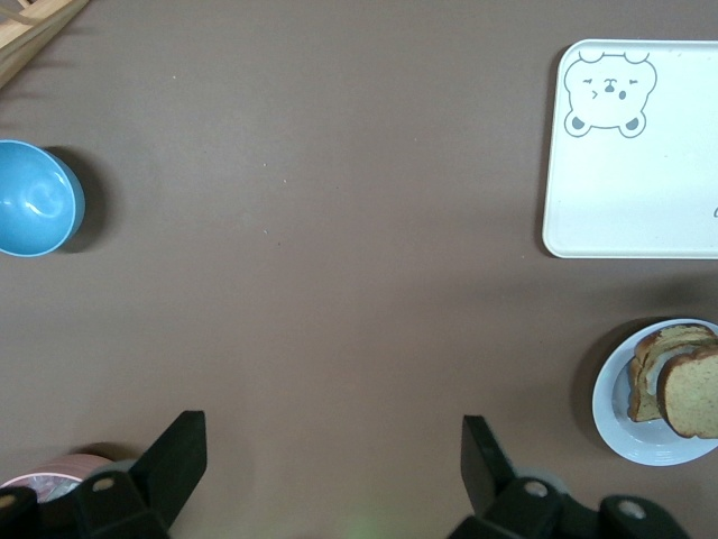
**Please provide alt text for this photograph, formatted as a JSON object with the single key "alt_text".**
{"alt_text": "Overhead view of a plain brownish-grey surface holding several pieces of tableware and some food, with black gripper parts along the bottom edge."}

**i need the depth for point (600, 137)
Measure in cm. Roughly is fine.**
Approximately 55 cm.

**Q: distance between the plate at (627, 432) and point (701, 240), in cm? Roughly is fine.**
It's about 28 cm.

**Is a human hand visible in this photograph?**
No, none is visible.

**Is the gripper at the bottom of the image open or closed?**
It is open.

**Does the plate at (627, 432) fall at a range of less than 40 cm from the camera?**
no

